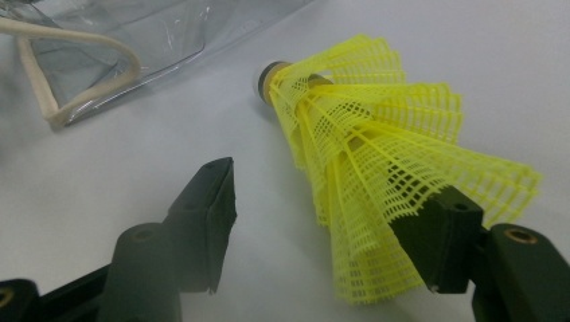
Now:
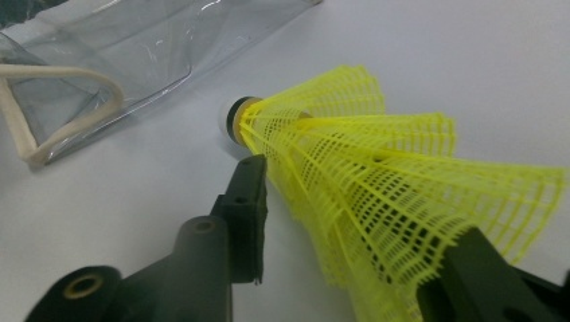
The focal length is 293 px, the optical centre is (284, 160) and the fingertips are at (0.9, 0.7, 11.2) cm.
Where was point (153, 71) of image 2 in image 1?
[170, 47]
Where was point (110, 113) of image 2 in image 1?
[126, 83]
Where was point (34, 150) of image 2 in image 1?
[56, 112]
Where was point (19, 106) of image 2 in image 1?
[43, 73]
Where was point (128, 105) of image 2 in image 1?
[142, 76]
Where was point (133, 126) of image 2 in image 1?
[147, 96]
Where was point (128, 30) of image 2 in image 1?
[151, 8]
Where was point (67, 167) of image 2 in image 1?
[85, 129]
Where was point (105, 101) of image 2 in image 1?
[123, 71]
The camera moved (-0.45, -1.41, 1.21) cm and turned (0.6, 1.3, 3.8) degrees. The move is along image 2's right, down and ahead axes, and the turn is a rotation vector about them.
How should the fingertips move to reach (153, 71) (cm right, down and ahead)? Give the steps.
In image 1: (170, 47)
Lens distortion: small
With the camera's turn undone = (170, 47) rotated by (-0.6, -1.3, -3.8) degrees = (156, 58)
Shift in y = 58 - 71 = -13 px
Pixels from centre = 58 - 160 = -102 px
Depth = (focal length × move down - pixels from centre × move ahead) / shift = (293 × (-1.41) - (-102) × 1.21) / (-13) = (-413.13 - (-123.42)) / (-13) = -289.71 / (-13) = 22.3 cm
Right of the camera = (x - centre x) × depth / focal length = (153 - 284) × 22.3 / 293 = -10.0 cm
Down from the camera = (y - centre y) × depth / focal length = (71 - 160) × 22.3 / 293 = -6.8 cm
Offset = (right, down, depth) - fingertips = (-10.0, -6.8, 22.3) - (0.9, 0.7, 11.2) = (-10.9, -7.5, 11.1) cm
Would closing now pinch that exact spot? no
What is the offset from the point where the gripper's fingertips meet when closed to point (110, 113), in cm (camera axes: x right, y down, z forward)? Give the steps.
In image 1: (126, 83)
Lens distortion: small
With the camera's turn undone = (126, 83) rotated by (-0.6, -1.3, -3.8) degrees = (113, 96)
Shift in y = 96 - 113 = -17 px
Pixels from centre = 96 - 160 = -64 px
Depth = (focal length × move down - pixels from centre × move ahead) / shift = (293 × (-1.41) - (-64) × 1.21) / (-17) = (-413.13 - (-77.44)) / (-17) = -335.69 / (-17) = 19.7 cm
Right of the camera = (x - centre x) × depth / focal length = (110 - 284) × 19.7 / 293 = -11.7 cm
Down from the camera = (y - centre y) × depth / focal length = (113 - 160) × 19.7 / 293 = -3.2 cm
Offset = (right, down, depth) - fingertips = (-11.7, -3.2, 19.7) - (0.9, 0.7, 11.2) = (-12.6, -3.9, 8.5) cm
Would closing now pinch that exact spot? no
